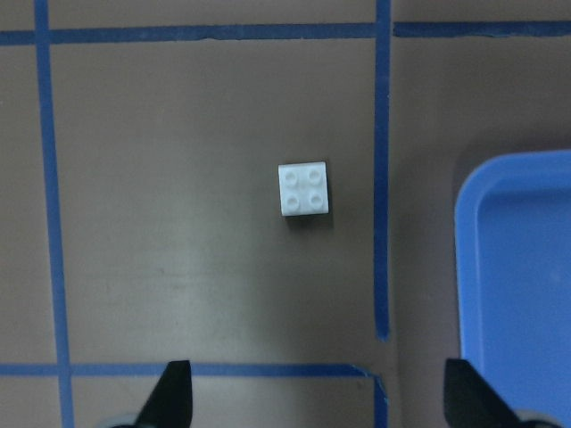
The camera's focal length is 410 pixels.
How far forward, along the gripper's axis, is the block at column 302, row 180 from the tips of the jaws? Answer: The block at column 302, row 180: 5.0 inches.
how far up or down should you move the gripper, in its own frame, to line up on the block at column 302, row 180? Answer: Move the gripper 2.6 inches up.
